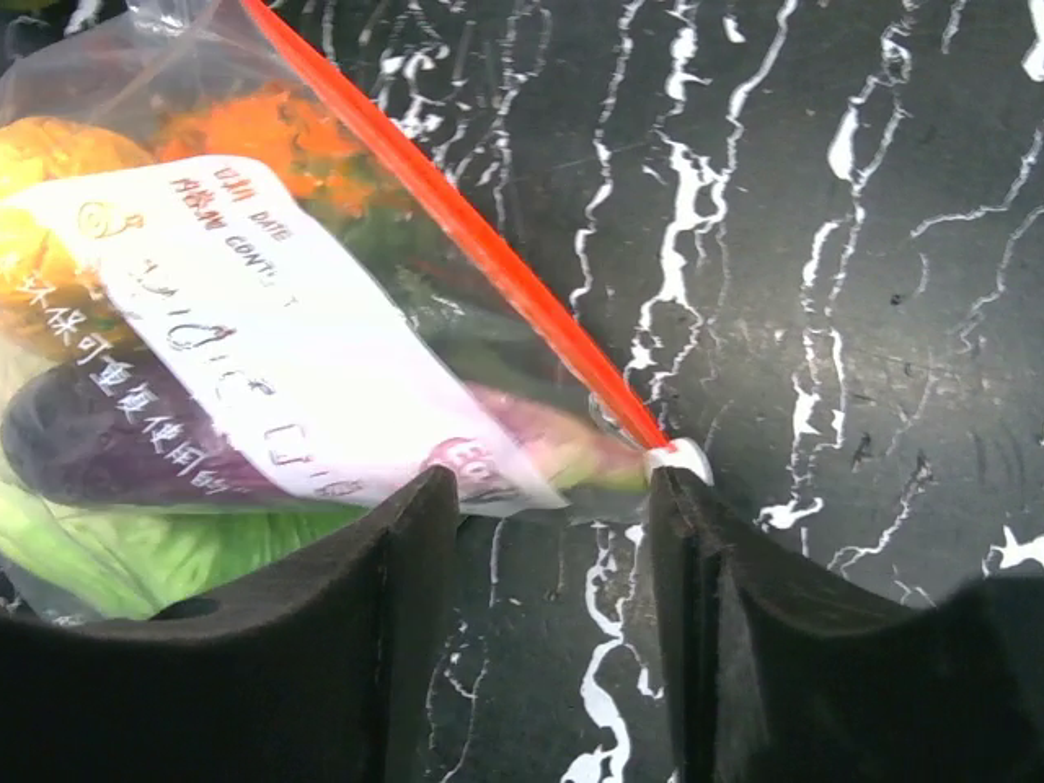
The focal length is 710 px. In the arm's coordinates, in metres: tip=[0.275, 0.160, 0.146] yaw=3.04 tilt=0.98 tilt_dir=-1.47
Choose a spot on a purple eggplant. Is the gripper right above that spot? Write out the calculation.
Purple eggplant: at (111, 442)
Where the gripper would land: (584, 476)
Error right in the image ≈ -0.109 m
Error up in the image ≈ 0.008 m
Image right, in the arm's axes = (cos(yaw), sin(yaw)) = (cos(3.04), sin(3.04)) = (-0.995, 0.101)
Image up, in the arm's axes = (-sin(yaw), cos(yaw)) = (-0.101, -0.995)
Move = error right · image right + error up · image up = -0.109 · (-0.995, 0.101) + 0.008 · (-0.101, -0.995) = (0.108, -0.019) m
Target = tip + move = (0.275, 0.160) + (0.108, -0.019) = (0.383, 0.141) m
Length of the move = √(0.108² + (-0.019)²) = 0.110 m
Lined up (within 0.02 m)? 0.110 ≥ 0.02, so no
